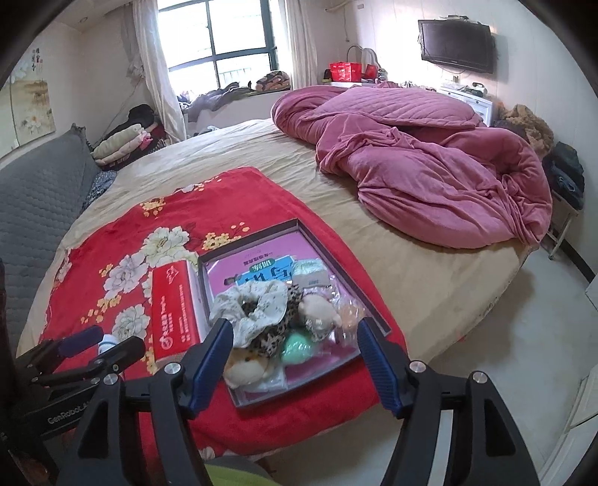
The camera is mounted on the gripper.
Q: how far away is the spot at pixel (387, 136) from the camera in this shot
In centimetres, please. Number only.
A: 51
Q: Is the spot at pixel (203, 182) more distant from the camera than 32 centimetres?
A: yep
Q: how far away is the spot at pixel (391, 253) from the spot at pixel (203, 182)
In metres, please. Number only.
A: 0.66
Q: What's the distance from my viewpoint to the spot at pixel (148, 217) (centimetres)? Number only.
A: 62
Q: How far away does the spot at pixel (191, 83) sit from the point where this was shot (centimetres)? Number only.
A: 229
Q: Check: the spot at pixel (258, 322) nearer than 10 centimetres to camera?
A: nope
